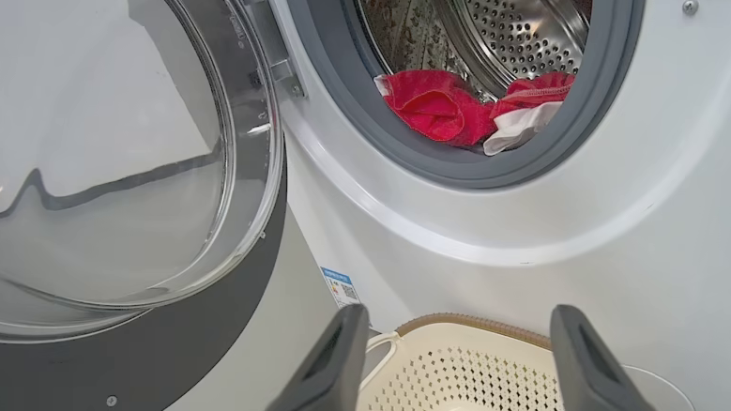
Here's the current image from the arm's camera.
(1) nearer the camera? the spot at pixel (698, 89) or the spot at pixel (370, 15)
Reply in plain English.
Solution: The spot at pixel (698, 89), it seems.
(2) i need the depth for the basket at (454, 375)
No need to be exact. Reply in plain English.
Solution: About 58 centimetres from the camera.
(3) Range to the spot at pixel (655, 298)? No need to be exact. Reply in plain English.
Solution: It's 35 centimetres away.
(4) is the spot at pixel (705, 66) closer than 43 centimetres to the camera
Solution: Yep.
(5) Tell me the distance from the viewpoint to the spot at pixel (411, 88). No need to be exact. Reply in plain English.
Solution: Looks like 56 centimetres.
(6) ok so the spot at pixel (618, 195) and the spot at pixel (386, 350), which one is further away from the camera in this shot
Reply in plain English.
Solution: The spot at pixel (386, 350) is more distant.
